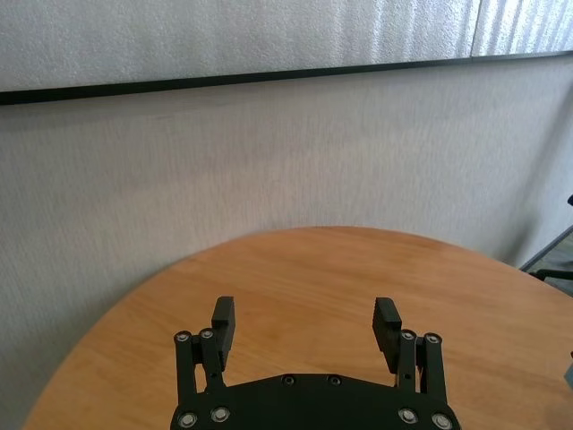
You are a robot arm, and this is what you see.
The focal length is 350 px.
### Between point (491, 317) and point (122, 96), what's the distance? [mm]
roughly 491 millimetres

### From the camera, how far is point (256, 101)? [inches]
Maybe 19.9 inches.

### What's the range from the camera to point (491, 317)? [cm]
It's 39.8 centimetres away.

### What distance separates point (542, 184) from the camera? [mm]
Maybe 1448 millimetres.

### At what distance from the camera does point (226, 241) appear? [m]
I'd estimate 0.563 metres.

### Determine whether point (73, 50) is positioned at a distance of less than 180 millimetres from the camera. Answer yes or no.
no

